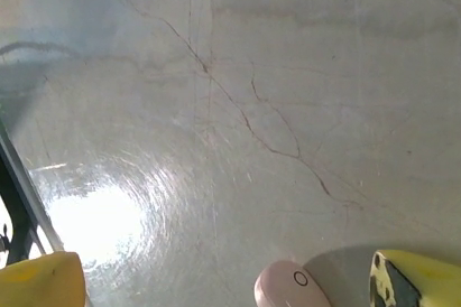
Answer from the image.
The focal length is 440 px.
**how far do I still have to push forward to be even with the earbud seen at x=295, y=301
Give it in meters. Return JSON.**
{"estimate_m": 0.010}

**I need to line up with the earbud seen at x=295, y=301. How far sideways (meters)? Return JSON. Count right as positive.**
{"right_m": 0.018}

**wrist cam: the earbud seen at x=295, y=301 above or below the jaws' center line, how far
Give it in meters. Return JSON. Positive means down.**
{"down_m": 0.020}

